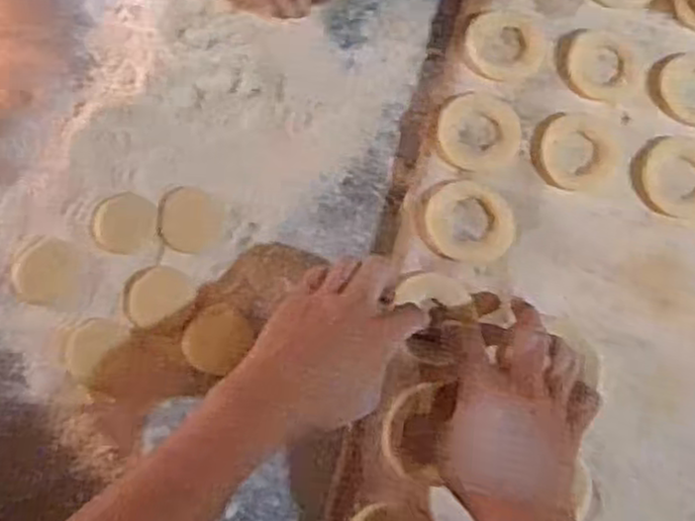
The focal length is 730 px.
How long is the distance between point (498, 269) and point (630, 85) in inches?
7.77

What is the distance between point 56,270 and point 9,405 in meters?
0.104

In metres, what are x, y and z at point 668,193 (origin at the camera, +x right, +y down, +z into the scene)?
(0.251, -0.057, 0.606)

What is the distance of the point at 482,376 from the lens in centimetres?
49.1

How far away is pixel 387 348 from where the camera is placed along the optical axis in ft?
1.609

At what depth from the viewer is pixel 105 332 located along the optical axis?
53.9cm

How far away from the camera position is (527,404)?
1.586ft

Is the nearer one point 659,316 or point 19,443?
point 19,443

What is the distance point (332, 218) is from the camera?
59.4 cm

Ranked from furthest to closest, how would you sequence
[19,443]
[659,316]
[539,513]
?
[659,316] > [19,443] > [539,513]

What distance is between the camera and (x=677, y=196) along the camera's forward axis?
0.606 m

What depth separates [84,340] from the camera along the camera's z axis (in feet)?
1.749

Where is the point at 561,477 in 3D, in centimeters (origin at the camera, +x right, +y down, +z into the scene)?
(12.6, 12.8, 47.2)

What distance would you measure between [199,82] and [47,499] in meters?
0.338

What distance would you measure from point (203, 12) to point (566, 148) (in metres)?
0.323

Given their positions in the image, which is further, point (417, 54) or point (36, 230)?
point (417, 54)

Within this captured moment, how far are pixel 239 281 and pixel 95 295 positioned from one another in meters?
0.110

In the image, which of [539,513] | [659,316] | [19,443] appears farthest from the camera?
[659,316]

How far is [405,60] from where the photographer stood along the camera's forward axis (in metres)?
0.629

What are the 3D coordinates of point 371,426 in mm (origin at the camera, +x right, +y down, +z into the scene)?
(14, 115, 538)

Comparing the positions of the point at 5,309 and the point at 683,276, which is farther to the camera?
the point at 683,276

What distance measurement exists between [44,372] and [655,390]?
17.76 inches

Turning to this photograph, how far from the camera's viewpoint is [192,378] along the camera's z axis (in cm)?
55.1
